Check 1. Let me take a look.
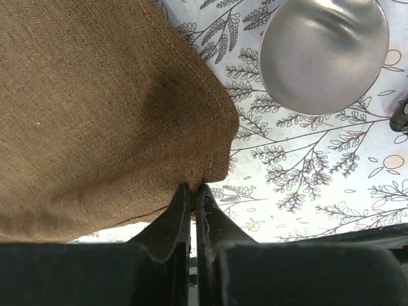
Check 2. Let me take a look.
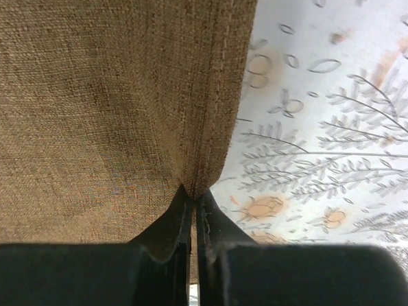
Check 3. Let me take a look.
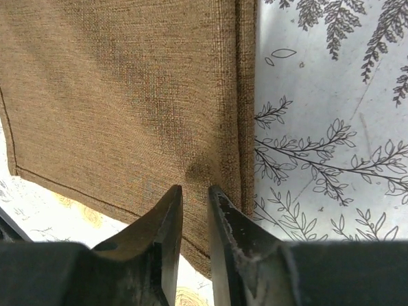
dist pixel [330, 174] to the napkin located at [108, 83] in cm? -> about 12.4 cm
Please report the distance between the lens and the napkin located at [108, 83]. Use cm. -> about 16.6 cm
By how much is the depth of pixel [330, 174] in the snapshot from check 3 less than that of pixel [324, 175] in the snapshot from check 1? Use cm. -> 4.8 cm
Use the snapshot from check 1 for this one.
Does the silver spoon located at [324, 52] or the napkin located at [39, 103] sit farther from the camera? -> the napkin
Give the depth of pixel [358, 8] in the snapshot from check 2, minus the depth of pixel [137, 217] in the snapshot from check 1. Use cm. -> -11.0 cm
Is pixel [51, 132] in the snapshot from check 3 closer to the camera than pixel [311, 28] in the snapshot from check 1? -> no
